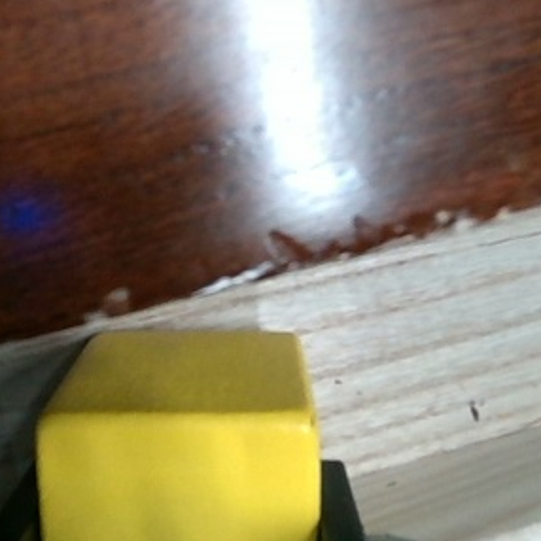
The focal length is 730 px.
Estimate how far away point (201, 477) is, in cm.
13.1
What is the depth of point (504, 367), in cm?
20.1
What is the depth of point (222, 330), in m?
0.182
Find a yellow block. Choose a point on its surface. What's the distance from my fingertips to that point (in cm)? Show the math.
Where the fingertips would meet: pixel (193, 500), depth ≈ 16.4 cm
Yellow block: pixel (174, 439), depth ≈ 13.0 cm
Forward = object depth - fingertip depth = 13.0 - 16.4 = -3.4 cm
Right of the fingertips ≈ -0.1 cm
Down from the fingertips ≈ -2.3 cm
Straight-line distance = √(forward² + right² + down²) = √((-3.4)² + (-0.1)² + (-2.3)²) = 4.1 cm
